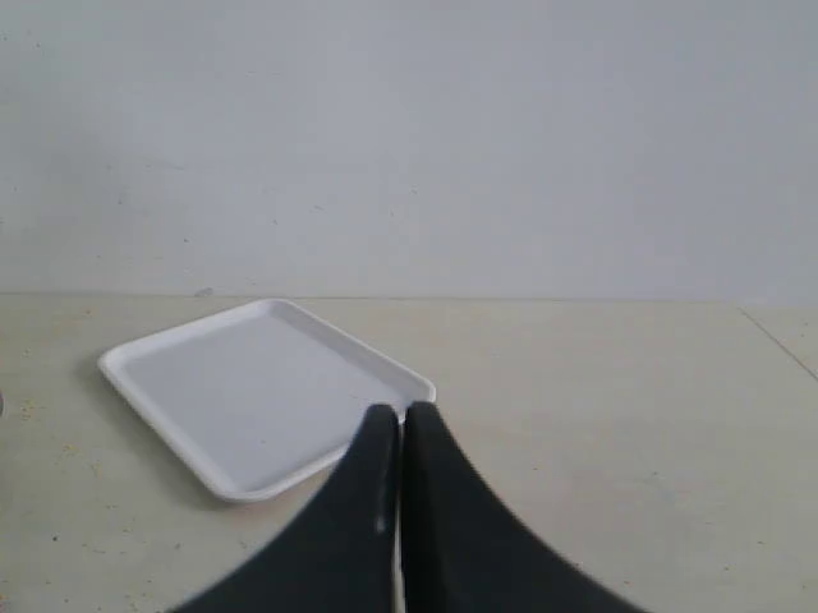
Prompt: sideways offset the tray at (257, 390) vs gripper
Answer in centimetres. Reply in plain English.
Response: Just about 12.1 centimetres left.

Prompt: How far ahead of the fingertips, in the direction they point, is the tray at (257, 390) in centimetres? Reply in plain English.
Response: 36.7 centimetres from the fingertips.

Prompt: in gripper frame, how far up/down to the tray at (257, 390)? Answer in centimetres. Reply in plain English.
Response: You'd move 20.3 centimetres down.

